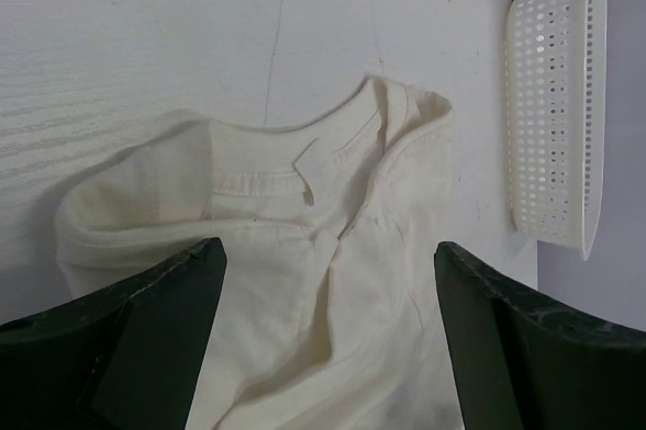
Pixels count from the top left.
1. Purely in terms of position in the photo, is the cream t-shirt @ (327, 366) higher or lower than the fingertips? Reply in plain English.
The cream t-shirt @ (327, 366) is lower in the photo.
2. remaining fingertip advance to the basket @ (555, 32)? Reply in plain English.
Something like 33.6 centimeters.
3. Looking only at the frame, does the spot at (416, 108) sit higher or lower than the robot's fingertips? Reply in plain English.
In the frame, the spot at (416, 108) appears higher than the robot's fingertips.
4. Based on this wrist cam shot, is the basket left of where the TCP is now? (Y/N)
N.
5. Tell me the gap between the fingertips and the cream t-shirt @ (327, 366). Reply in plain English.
Distance is 9.6 centimeters.
